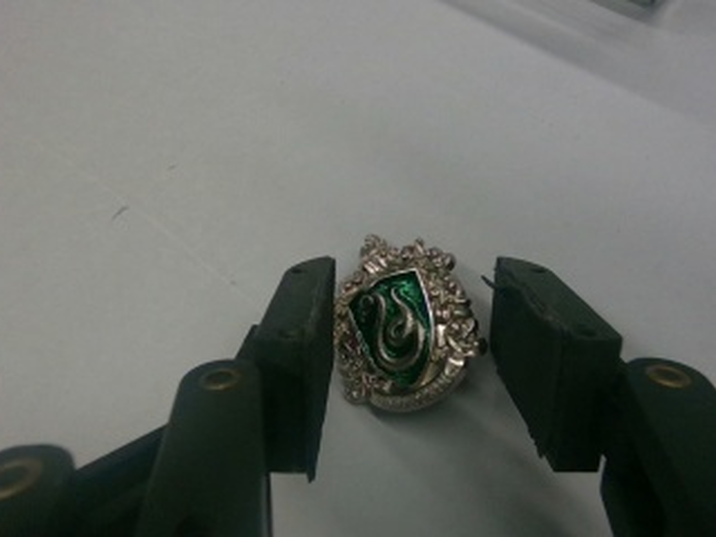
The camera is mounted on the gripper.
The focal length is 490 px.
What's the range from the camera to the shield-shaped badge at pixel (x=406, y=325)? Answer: Approximately 103 millimetres.
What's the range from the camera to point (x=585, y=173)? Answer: Approximately 124 millimetres.
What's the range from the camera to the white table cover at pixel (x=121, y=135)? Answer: Approximately 150 millimetres.
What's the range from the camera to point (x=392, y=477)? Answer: Approximately 103 millimetres.
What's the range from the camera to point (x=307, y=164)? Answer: Approximately 136 millimetres.
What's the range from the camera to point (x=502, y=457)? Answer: Approximately 102 millimetres.
